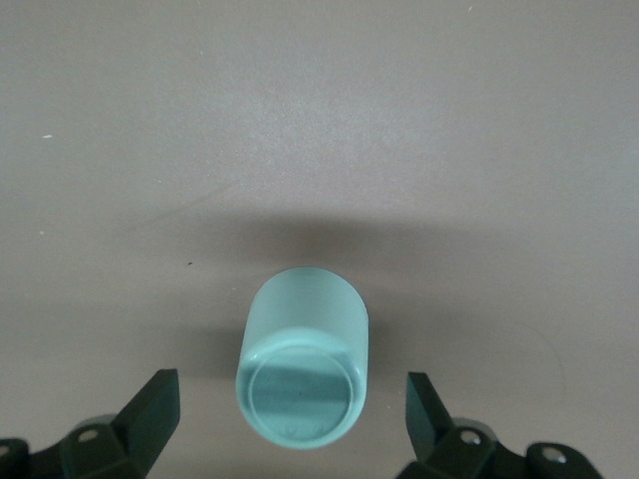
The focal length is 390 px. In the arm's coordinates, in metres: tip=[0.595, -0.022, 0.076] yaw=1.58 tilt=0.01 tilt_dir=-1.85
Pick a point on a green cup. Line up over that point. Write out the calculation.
Green cup: at (305, 374)
Going straight down, the gripper lands at: (296, 381)
Error right in the image ≈ 0.003 m
Error up in the image ≈ 0.004 m
Image right, in the arm's axes = (cos(yaw), sin(yaw)) = (cos(1.58), sin(1.58)) = (-0.009, 1.000)
Image up, in the arm's axes = (-sin(yaw), cos(yaw)) = (-1.000, -0.009)
Move = error right × image right + error up × image up = 0.003 × (-0.009, 1.000) + 0.004 × (-1.000, -0.009) = (-0.004, 0.003) m
New position = tip + move = (0.595, -0.022) + (-0.004, 0.003) = (0.591, -0.019) m
Length of the move = √((-0.004)² + 0.003²) = 0.005 m
Lined up already (within 0.02 m)? 0.005 < 0.02, so yes
